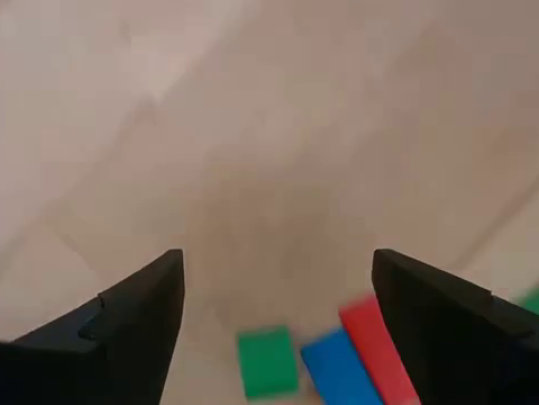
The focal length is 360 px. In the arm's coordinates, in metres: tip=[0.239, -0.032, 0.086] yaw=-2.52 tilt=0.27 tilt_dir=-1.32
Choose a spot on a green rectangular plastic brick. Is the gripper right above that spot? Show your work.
Green rectangular plastic brick: at (267, 359)
Going straight down, the gripper lands at: (244, 224)
Offset right in the image ≈ 0.013 m
Offset up in the image ≈ -0.078 m
Image right, in the arm's axes = (cos(yaw), sin(yaw)) = (cos(-2.52), sin(-2.52)) = (-0.813, -0.582)
Image up, in the arm's axes = (-sin(yaw), cos(yaw)) = (0.582, -0.813)
Move = offset right * image right + offset up * image up = 0.013 * (-0.813, -0.582) + (-0.078) * (0.582, -0.813) = (-0.056, 0.056) m
Goal = tip + move = (0.239, -0.032) + (-0.056, 0.056) = (0.183, 0.024) m
Distance to move = sqrt((-0.056)^2 + 0.056^2) = 0.079 m
Lined up (within 0.02 m)? 0.079 >= 0.02, so no
